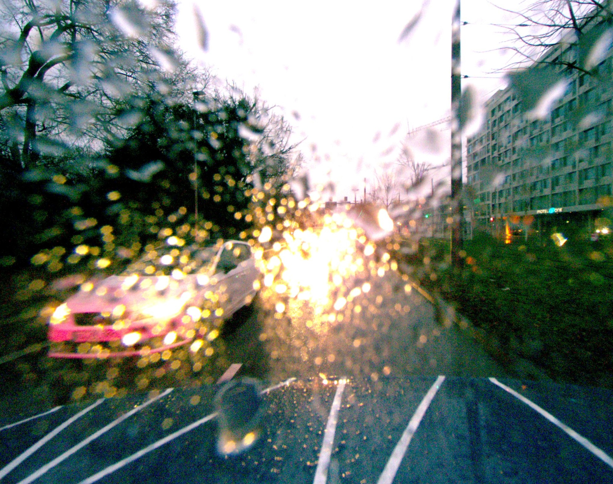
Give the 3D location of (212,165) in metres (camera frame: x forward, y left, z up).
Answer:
(18.79, 5.71, 4.78)

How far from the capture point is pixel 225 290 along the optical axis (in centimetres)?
495

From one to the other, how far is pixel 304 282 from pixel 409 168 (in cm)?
733

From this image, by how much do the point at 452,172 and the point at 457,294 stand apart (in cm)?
352

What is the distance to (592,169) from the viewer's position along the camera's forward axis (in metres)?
36.4

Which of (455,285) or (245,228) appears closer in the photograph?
(455,285)

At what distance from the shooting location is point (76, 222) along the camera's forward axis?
11853 millimetres

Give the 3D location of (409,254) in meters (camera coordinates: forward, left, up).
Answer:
(15.58, -5.80, -0.72)

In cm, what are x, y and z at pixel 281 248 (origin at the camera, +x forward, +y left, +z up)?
(3305, 255, -71)

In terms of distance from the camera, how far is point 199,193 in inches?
692

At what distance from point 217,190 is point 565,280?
18.0m

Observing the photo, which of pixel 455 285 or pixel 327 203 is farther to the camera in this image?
pixel 327 203

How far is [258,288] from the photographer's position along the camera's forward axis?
6.79 meters

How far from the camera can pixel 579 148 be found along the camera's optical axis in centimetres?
3775

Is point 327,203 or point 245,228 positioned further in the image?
point 327,203

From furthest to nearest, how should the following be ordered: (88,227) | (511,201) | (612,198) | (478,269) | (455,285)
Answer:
(511,201), (612,198), (88,227), (478,269), (455,285)

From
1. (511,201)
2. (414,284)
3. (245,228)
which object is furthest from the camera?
(511,201)

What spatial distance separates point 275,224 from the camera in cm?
3413

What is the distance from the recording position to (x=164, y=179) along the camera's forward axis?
47.7ft

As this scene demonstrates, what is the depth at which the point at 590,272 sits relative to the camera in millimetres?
8391

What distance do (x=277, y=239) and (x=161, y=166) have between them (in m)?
17.8

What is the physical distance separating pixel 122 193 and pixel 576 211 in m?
57.2

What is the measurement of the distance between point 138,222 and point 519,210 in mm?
64397
